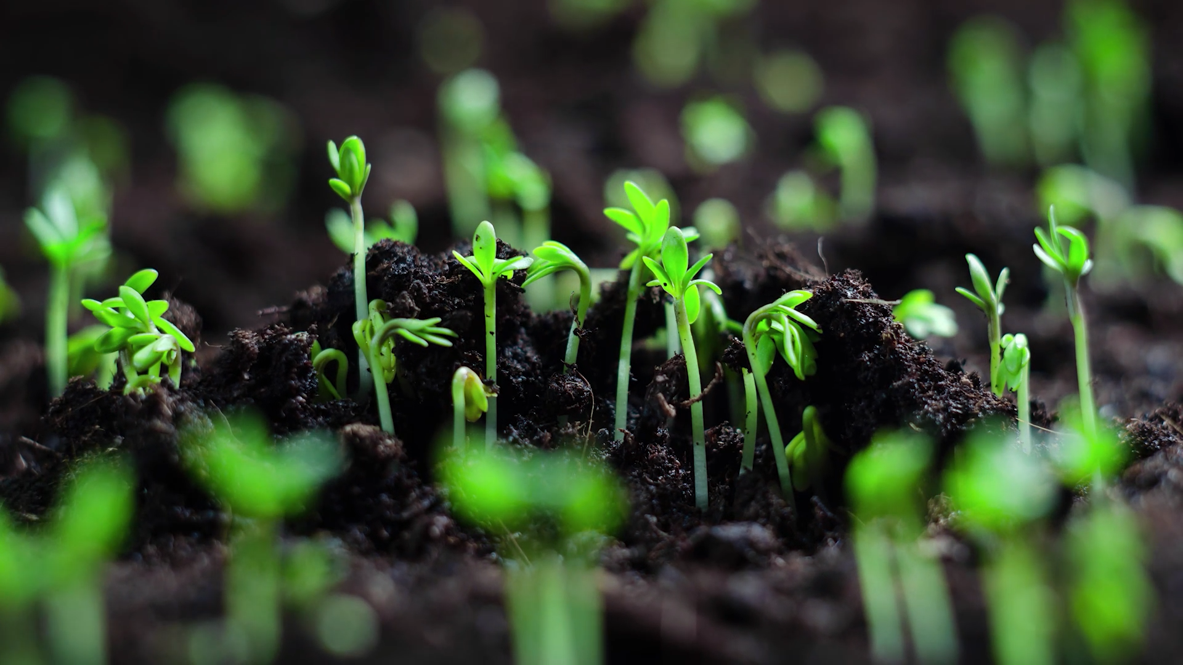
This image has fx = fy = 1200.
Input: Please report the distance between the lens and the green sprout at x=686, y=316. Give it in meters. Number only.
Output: 0.119
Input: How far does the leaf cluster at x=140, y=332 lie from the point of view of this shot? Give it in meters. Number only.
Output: 0.122
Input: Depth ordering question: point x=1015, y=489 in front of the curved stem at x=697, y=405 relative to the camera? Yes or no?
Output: yes
